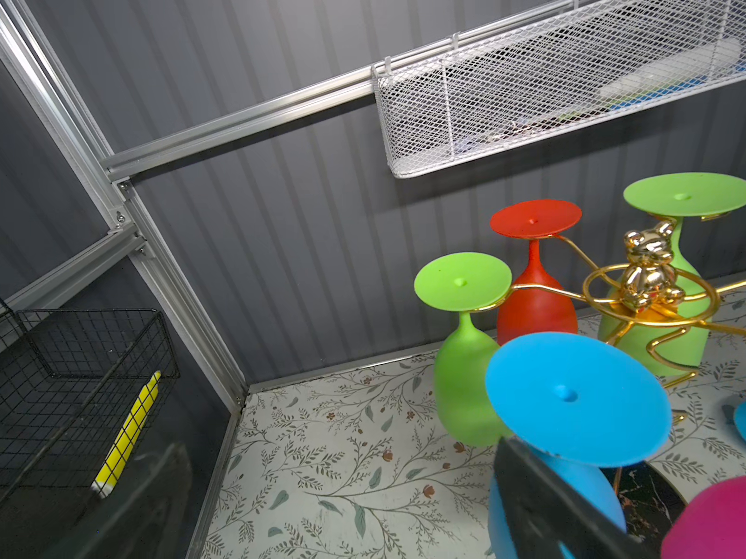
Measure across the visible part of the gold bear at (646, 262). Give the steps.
Actual size ≈ 4.5 cm
Edges: (642, 230), (653, 303)
Size in pixels = √((653 − 642)² + (303 − 230)²) = 74 px
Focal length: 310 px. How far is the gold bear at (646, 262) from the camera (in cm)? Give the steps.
Depth = focal length × actual size / size in pixels = 310 × 4.5 / 74 = 18.9 cm
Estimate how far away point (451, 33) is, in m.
0.41
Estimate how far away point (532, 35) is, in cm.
33.4
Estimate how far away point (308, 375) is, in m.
0.67
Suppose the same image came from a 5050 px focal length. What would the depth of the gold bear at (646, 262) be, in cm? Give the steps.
Depth = focal length × actual size / size in pixels = 5050 × 4.5 / 74 = 307.1 cm
